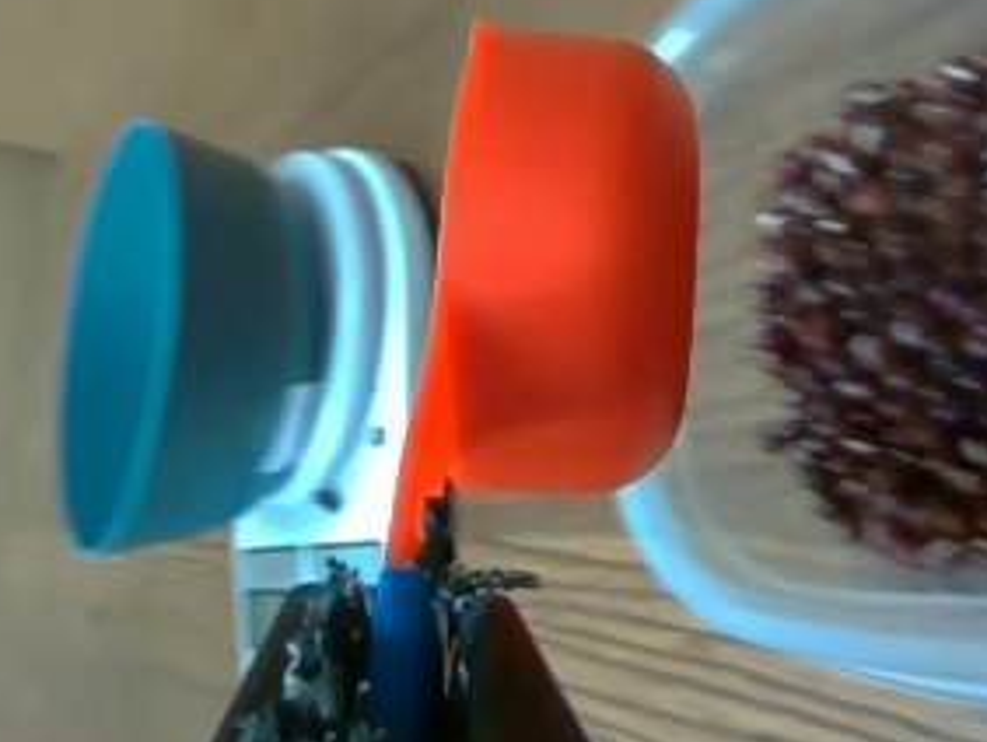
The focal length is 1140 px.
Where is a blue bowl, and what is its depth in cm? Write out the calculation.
Location: (194, 309)
Edge pixels: (173, 538), (214, 148)
Apparent size = √((214 - 173)² + (538 - 148)²) = 392 px
Actual size ≈ 13.9 cm
Depth = focal length · actual size / apparent size = 1140 · 13.9 / 392 = 40.4 cm
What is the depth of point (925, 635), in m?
0.154
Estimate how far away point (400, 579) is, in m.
0.089
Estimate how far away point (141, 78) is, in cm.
90.8
